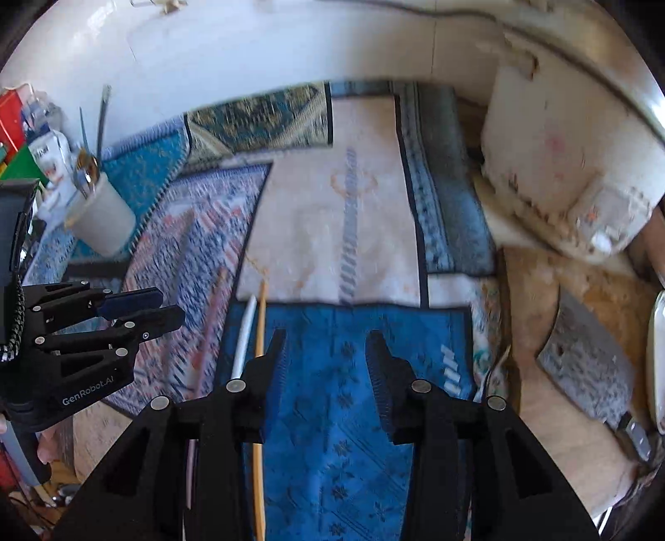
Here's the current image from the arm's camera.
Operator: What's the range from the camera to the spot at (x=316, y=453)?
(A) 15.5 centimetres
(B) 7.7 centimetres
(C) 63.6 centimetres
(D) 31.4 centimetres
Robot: A
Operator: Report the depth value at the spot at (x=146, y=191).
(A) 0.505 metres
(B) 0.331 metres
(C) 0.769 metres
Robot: B
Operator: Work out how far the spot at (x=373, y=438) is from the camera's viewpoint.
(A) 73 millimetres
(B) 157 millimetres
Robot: B
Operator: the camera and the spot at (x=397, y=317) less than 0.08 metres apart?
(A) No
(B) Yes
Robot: A
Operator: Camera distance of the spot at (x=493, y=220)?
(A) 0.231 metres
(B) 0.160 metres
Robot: A
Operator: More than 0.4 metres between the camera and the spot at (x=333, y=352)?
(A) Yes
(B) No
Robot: B
